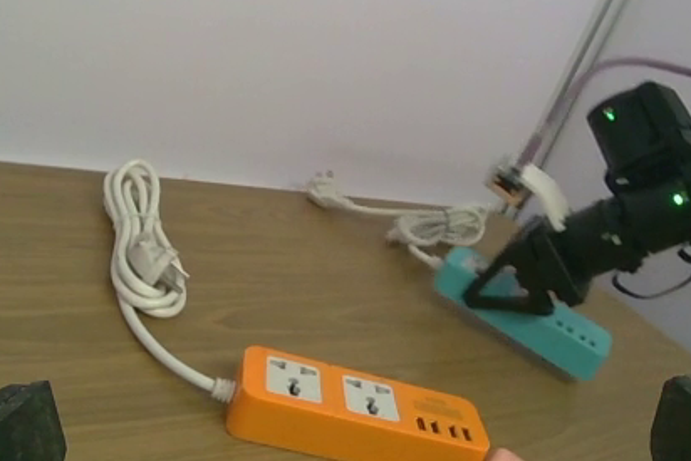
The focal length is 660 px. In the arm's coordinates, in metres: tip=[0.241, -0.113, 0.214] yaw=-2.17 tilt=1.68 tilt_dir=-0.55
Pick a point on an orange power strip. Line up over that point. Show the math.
Orange power strip: at (296, 404)
Spot straight below the gripper: below the image
Gap right in the image ≈ 0.033 m
Gap up in the image ≈ 0.232 m
Image right, in the arm's axes = (cos(yaw), sin(yaw)) = (cos(-2.17), sin(-2.17)) = (-0.564, -0.826)
Image up, in the arm's axes = (-sin(yaw), cos(yaw)) = (0.826, -0.564)
Move = gap right * image right + gap up * image up = 0.033 * (-0.564, -0.826) + 0.232 * (0.826, -0.564) = (0.173, -0.158) m
Target = tip + move = (0.241, -0.113) + (0.173, -0.158) = (0.414, -0.271) m
Distance to move = sqrt(0.173^2 + (-0.158)^2) = 0.234 m
Lined up before moving (within 0.02 m)? 0.234 >= 0.02, so no
